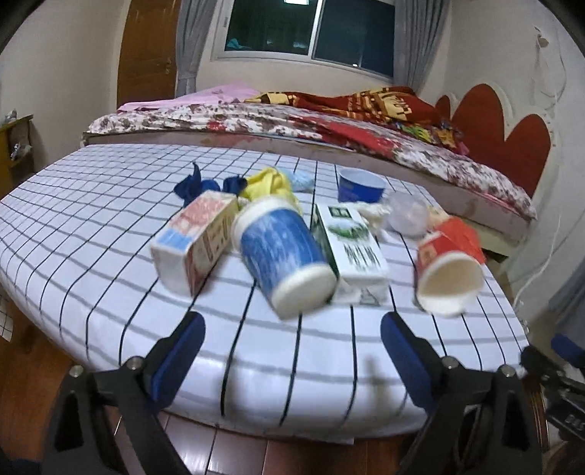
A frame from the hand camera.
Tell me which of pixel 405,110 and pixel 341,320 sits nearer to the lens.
Between pixel 405,110 and pixel 341,320, the lens is nearest to pixel 341,320.
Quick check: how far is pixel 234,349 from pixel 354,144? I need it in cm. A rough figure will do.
The actual distance between pixel 234,349 and pixel 354,144 is close to 61 cm.
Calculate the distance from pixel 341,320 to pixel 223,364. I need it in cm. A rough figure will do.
Measured in 3D, the distance from pixel 341,320 to pixel 223,364 is 10 cm.
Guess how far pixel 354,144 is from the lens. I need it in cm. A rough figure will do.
The camera sees pixel 354,144 at a depth of 61 cm.
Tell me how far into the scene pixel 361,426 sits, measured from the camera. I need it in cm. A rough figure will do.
The z-distance from the camera to pixel 361,426 is 13 cm.
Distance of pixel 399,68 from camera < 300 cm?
yes
